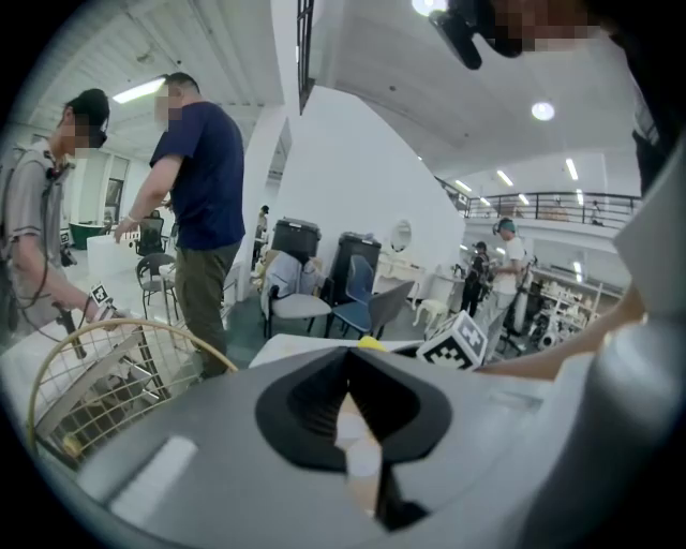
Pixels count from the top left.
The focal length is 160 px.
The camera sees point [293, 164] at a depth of 7.2 ft.
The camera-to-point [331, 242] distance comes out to 8.4 ft.
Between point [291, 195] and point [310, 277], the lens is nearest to point [310, 277].
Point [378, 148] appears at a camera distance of 7.9 ft.
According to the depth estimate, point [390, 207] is 8.8 ft from the camera.
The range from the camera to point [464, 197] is 15.4 ft.
